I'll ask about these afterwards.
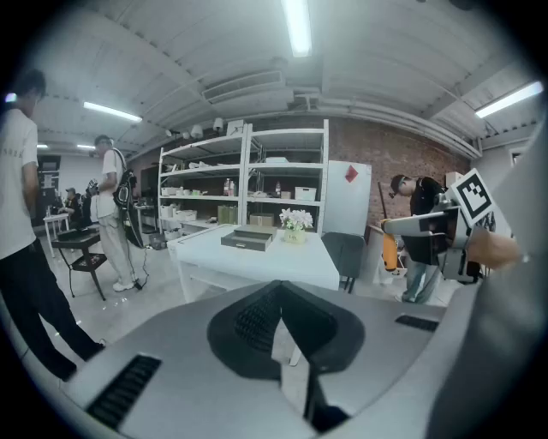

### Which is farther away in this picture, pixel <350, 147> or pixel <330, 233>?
Pixel <350, 147>.

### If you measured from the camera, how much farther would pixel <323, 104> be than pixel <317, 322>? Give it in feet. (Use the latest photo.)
About 4.8 ft.

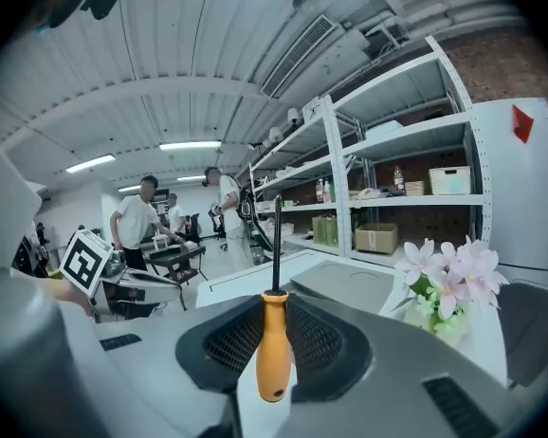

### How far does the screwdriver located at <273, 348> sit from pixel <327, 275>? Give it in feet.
About 1.1 ft.

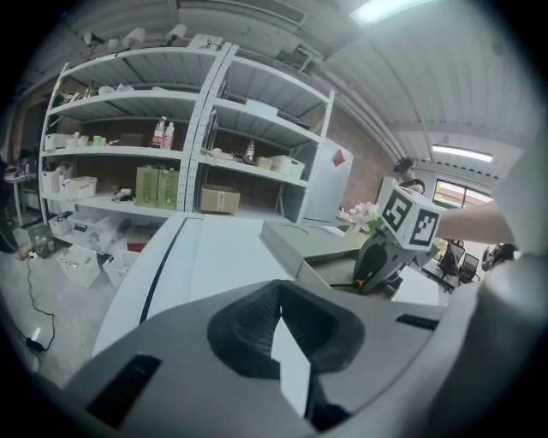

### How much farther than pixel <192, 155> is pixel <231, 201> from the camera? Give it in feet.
About 0.7 ft.

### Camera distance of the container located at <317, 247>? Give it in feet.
About 0.9 ft.

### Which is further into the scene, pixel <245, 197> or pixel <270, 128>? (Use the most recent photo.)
Pixel <245, 197>.

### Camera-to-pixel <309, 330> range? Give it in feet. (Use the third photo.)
About 0.2 ft.

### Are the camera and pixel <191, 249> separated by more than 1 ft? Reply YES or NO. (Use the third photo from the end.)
YES.

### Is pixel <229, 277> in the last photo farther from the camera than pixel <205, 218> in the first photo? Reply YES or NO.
NO.

